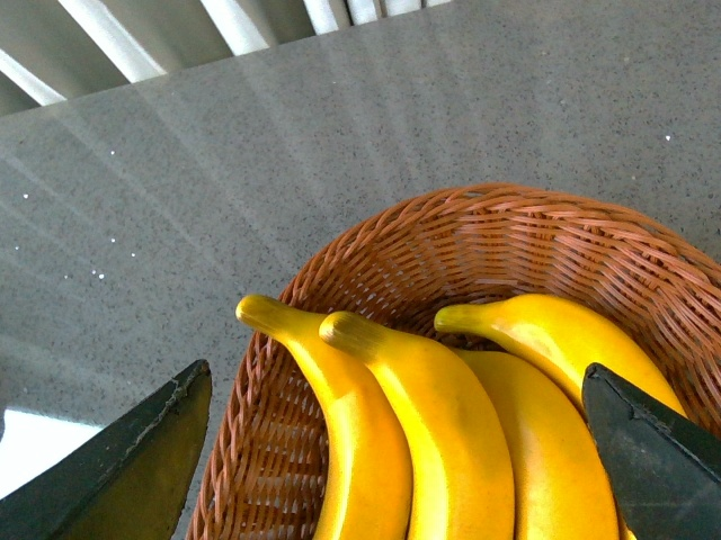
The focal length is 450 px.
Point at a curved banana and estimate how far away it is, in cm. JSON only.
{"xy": [554, 332], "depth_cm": 20.3}
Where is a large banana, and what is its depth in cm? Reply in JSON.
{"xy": [366, 503], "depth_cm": 18.9}
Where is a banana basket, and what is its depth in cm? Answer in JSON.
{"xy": [484, 242], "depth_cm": 23.9}
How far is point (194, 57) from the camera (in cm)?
52.0
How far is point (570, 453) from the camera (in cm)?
17.9
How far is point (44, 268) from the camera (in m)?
0.406
